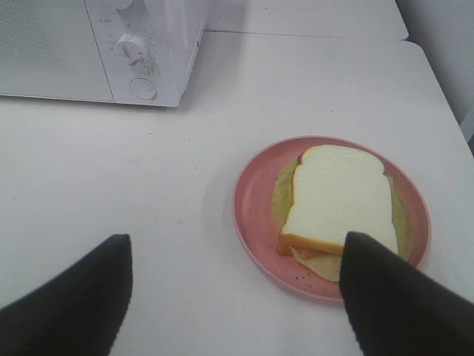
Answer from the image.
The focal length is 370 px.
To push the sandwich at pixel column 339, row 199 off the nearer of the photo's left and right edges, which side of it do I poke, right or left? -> Left
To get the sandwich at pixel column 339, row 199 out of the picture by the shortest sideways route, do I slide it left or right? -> Right
